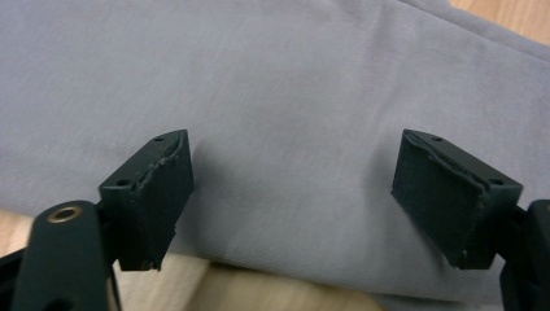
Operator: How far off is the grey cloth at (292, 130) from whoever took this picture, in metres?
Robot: Around 0.122 metres.
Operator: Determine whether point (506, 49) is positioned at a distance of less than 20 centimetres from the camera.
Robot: Yes.
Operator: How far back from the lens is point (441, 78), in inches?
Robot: Around 5.0 inches.
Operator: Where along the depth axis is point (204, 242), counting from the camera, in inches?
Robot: Around 3.8 inches.
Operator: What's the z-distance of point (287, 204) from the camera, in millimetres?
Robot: Around 97 millimetres.
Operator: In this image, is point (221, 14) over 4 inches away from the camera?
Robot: Yes.
